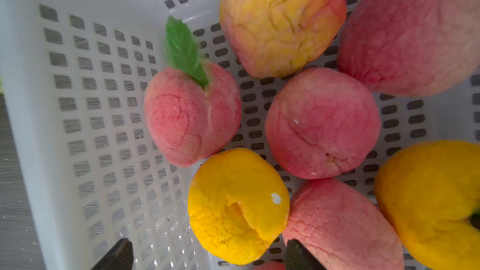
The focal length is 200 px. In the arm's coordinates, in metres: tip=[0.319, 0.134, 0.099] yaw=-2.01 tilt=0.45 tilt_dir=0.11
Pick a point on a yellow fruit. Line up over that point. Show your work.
Yellow fruit: at (238, 205)
Spot straight below the gripper: (226, 221)
Error right in the image ≈ 0.006 m
Error up in the image ≈ 0.010 m
Image right, in the arm's axes = (cos(yaw), sin(yaw)) = (cos(-2.01), sin(-2.01)) = (-0.425, -0.905)
Image up, in the arm's axes = (-sin(yaw), cos(yaw)) = (0.905, -0.425)
Move = error right × image right + error up × image up = 0.006 × (-0.425, -0.905) + 0.010 × (0.905, -0.425) = (0.007, -0.010) m
New position = tip + move = (0.319, 0.134) + (0.007, -0.010) = (0.326, 0.124) m
Distance to move = √(0.007² + (-0.010)²) = 0.012 m
Already lined up (within 0.02 m)? 0.012 < 0.02, so yes
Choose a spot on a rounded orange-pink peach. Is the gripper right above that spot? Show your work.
Rounded orange-pink peach: at (336, 222)
Spot straight below the gripper: (226, 221)
Error right in the image ≈ 0.062 m
Error up in the image ≈ 0.002 m
Image right, in the arm's axes = (cos(yaw), sin(yaw)) = (cos(-2.01), sin(-2.01)) = (-0.425, -0.905)
Image up, in the arm's axes = (-sin(yaw), cos(yaw)) = (0.905, -0.425)
Move = error right × image right + error up × image up = 0.062 × (-0.425, -0.905) + 0.002 × (0.905, -0.425) = (-0.025, -0.057) m
New position = tip + move = (0.319, 0.134) + (-0.025, -0.057) = (0.294, 0.077) m
Distance to move = √((-0.025)² + (-0.057)²) = 0.062 m
Lined up (within 0.02 m)? 0.062 ≥ 0.02, so no
